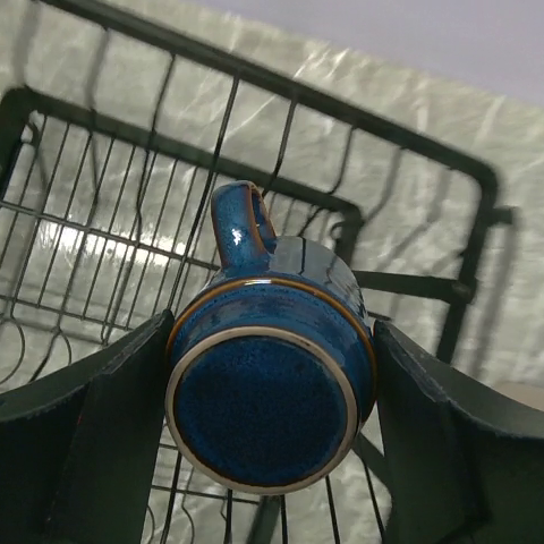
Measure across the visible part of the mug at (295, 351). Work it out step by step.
Physical span ≈ 5.8 cm
Edges: (179, 317), (376, 376)
Span in pixels = √((376 - 179)² + (376 - 317)²) = 206 px
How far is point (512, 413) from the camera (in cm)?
7.4
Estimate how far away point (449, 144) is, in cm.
45.9
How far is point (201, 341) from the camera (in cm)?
11.1
